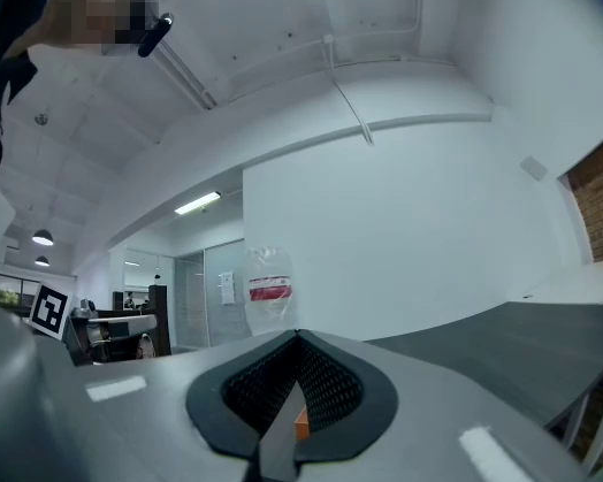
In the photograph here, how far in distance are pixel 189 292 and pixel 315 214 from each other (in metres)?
3.476

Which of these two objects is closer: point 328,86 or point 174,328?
point 328,86

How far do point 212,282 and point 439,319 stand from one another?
3.254 m

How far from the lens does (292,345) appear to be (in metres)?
0.095

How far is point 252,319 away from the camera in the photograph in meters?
0.659

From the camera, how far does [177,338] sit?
3.002m

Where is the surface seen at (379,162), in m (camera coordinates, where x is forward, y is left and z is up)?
(0.975, -0.475, 0.483)

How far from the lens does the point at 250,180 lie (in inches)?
48.43

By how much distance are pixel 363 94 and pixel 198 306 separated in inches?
157.72

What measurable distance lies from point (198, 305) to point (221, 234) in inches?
60.34

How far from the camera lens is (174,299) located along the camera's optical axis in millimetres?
3268

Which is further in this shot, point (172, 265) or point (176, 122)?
point (172, 265)

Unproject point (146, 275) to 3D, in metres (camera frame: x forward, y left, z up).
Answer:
(3.415, 3.804, -0.819)

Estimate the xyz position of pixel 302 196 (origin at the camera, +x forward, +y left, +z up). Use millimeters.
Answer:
(1069, -3, 280)

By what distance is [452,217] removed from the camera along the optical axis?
78.2cm

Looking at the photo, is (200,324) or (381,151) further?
(200,324)

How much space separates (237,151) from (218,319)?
275.3cm

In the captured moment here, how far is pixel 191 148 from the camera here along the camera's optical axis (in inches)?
61.48

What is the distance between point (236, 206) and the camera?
2.967 meters

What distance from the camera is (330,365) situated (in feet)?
0.241

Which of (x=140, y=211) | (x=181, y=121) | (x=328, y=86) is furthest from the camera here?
(x=181, y=121)

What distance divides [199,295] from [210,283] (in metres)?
0.461

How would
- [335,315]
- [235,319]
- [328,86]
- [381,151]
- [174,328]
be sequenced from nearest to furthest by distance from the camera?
[335,315], [381,151], [328,86], [235,319], [174,328]
